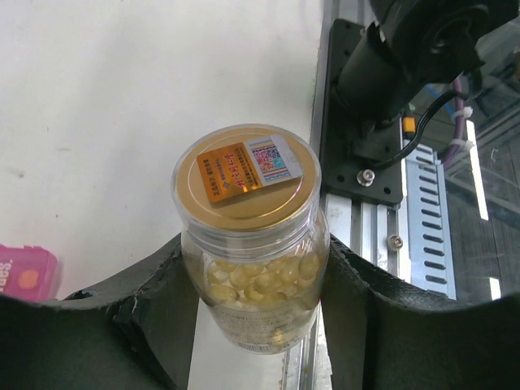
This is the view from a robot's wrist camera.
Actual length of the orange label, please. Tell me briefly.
About 24 mm, I think.
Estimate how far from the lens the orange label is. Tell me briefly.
Approximately 82 mm.
